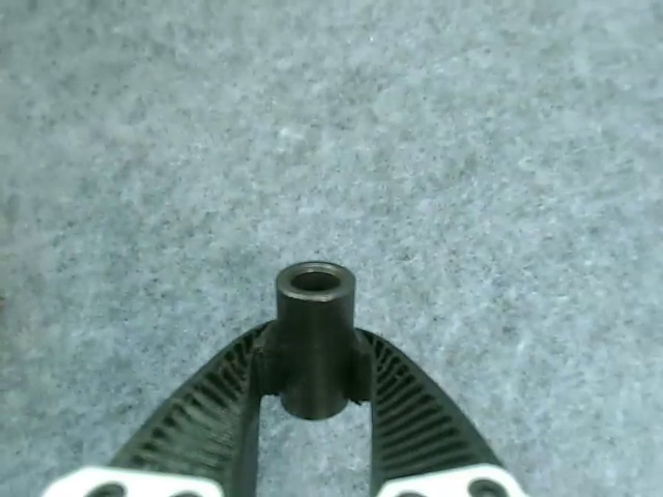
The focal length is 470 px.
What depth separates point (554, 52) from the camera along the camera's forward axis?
16.2 centimetres

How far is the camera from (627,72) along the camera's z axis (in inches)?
6.18

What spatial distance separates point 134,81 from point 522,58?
0.147 meters

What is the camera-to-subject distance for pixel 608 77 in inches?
6.21

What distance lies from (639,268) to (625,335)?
0.022m

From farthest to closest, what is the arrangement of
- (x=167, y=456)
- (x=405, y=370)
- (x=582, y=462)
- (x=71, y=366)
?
(x=71, y=366) > (x=582, y=462) > (x=405, y=370) > (x=167, y=456)

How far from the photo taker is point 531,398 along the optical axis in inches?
5.71

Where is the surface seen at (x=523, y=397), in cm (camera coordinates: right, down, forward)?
(5.6, 4.6, 14.5)

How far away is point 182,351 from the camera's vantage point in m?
0.165

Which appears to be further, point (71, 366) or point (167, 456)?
point (71, 366)

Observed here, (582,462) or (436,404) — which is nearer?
(436,404)

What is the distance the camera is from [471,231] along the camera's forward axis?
0.156 meters

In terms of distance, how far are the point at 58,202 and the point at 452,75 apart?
0.512ft

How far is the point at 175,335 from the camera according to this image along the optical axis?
0.545 feet

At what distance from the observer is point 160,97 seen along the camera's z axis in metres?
0.182

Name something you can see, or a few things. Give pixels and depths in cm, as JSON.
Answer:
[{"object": "black sleeve", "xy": [313, 322], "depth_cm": 10.7}]

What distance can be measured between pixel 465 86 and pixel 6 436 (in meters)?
0.209

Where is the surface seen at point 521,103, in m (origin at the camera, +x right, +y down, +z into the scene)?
(0.061, -0.050, 0.160)
